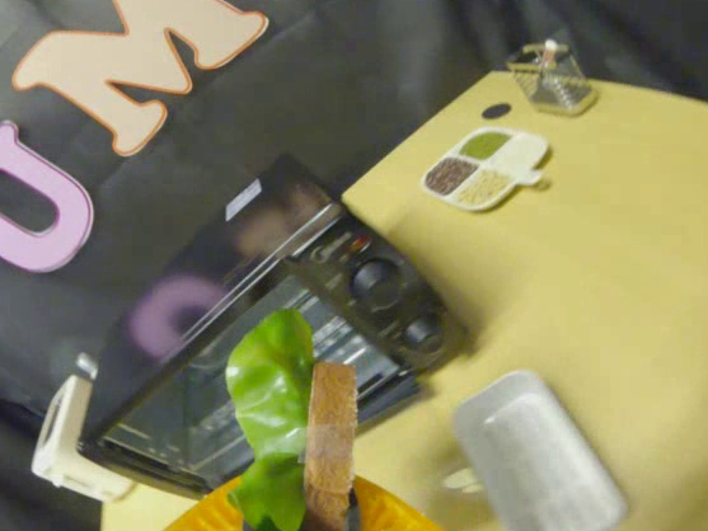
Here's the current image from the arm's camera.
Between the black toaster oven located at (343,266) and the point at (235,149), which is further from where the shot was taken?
the point at (235,149)
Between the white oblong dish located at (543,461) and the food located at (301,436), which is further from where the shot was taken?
the white oblong dish
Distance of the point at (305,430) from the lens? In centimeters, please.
12.8 centimeters
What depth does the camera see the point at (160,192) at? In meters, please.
0.662 meters
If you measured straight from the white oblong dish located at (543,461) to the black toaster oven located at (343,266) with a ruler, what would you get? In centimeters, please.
21.2 centimeters
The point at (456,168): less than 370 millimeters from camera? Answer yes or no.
no
